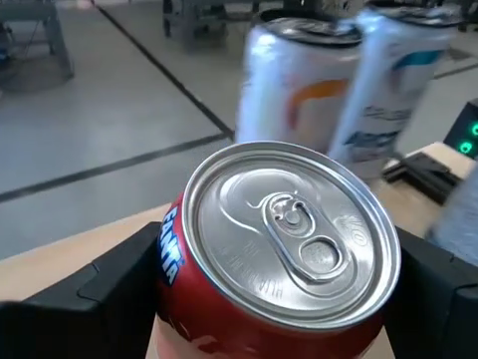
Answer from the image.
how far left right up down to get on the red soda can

0.2 centimeters to the right, 1.6 centimeters up

